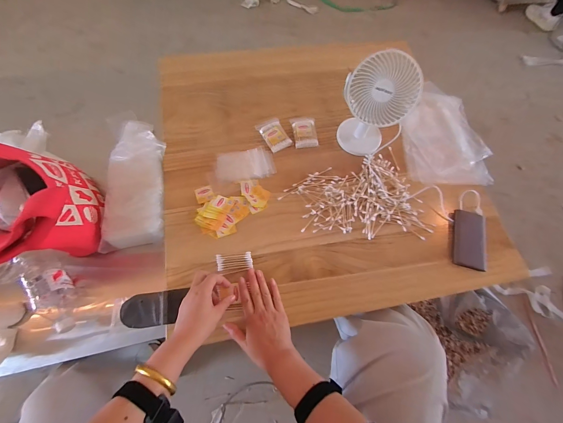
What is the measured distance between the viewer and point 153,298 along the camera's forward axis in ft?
1.67

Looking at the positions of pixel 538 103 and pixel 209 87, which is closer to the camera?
pixel 209 87

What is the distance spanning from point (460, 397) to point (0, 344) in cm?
112.4

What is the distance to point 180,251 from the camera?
563 mm

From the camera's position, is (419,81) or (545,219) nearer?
(419,81)

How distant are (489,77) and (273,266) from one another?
5.372 feet

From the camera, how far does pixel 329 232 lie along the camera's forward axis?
1.891 ft

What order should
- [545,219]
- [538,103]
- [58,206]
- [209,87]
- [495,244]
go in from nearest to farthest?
[58,206], [495,244], [209,87], [545,219], [538,103]

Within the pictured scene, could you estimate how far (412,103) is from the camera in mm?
531

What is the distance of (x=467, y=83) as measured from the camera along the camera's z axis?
1.39 metres

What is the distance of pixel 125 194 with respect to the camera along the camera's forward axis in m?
0.58

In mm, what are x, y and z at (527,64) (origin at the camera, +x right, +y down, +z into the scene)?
(1544, -924, 1614)

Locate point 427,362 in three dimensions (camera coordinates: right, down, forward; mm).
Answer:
(242, 250, 426)

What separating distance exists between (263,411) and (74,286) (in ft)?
2.40

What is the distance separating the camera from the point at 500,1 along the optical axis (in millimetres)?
1804

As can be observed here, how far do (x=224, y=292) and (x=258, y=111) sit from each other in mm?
460

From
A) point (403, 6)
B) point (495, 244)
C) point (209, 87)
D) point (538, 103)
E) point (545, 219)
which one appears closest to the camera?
point (495, 244)

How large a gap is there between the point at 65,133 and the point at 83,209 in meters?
0.33

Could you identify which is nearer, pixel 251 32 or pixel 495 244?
pixel 495 244

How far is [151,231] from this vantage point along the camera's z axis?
541mm

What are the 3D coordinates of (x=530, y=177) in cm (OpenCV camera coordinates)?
(116.9, -15.8, 120.5)

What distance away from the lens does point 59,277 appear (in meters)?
0.52

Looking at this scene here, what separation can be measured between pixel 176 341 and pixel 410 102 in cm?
61.5
